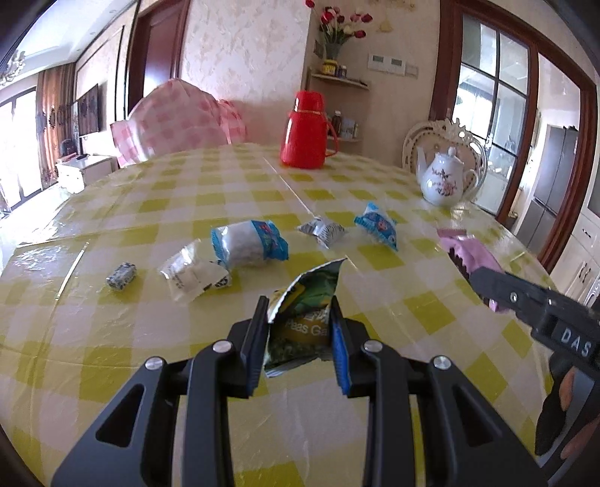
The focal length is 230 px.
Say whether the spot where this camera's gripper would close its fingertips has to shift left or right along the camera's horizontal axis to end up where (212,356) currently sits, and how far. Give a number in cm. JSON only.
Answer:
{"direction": "left", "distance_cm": 3.1}

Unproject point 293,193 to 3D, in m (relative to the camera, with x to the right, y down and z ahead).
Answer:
(-0.013, -0.111, 0.480)

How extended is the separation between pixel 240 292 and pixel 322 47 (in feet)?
4.848

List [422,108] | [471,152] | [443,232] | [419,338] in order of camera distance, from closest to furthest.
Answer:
[443,232], [419,338], [471,152], [422,108]

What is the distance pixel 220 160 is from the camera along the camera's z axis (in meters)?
0.662

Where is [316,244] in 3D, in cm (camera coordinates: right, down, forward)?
(2.4, -0.2, 32.6)

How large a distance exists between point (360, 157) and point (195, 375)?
995mm

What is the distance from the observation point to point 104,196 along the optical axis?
15.42 inches

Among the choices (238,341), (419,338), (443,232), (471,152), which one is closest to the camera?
(238,341)

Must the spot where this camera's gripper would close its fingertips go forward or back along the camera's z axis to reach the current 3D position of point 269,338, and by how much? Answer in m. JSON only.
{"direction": "back", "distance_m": 0.033}

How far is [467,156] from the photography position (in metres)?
0.997

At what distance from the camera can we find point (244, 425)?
12.3 cm

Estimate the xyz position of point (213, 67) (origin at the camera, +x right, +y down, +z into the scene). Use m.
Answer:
(-0.571, -1.185, 1.117)

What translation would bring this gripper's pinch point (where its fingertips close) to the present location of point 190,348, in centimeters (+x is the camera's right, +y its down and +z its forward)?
(-9.2, 5.2, 3.7)

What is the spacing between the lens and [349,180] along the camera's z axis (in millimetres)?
609

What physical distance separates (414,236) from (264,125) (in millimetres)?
1177

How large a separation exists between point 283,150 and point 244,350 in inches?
26.23

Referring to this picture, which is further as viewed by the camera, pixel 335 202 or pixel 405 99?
pixel 405 99

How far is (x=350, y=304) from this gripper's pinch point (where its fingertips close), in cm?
12.4

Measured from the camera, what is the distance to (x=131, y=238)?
0.925ft

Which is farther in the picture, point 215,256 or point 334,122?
point 334,122

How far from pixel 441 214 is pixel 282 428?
0.575m

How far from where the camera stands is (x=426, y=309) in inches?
9.36

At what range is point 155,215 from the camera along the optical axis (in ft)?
1.120

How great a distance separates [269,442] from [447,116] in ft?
5.582

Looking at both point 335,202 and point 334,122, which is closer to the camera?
point 335,202

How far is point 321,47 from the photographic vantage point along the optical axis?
1002 millimetres
